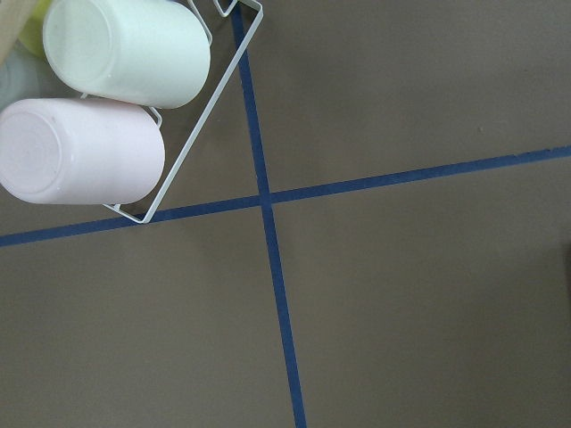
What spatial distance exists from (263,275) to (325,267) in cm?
5.7

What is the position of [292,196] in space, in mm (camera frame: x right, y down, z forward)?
(6, -18, 381)

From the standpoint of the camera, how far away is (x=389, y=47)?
0.385 meters

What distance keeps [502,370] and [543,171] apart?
0.607 ft

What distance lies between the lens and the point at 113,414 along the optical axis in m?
0.376

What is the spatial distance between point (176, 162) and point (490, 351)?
33.2 centimetres

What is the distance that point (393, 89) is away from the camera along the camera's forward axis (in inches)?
15.09

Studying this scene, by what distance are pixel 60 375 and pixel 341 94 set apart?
364 millimetres

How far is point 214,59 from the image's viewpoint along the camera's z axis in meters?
0.385

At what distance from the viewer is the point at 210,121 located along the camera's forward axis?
1.258 feet

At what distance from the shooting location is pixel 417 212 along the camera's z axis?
379 mm

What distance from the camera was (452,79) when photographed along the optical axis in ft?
1.257

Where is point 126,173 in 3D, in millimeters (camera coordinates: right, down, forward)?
(-101, -27, 262)

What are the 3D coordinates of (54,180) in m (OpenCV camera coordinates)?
(-0.126, -0.020, 0.225)

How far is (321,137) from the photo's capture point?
1.255 feet

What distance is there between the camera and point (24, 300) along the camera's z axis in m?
0.380

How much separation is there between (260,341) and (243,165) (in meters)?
0.162

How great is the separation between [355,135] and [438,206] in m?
0.100
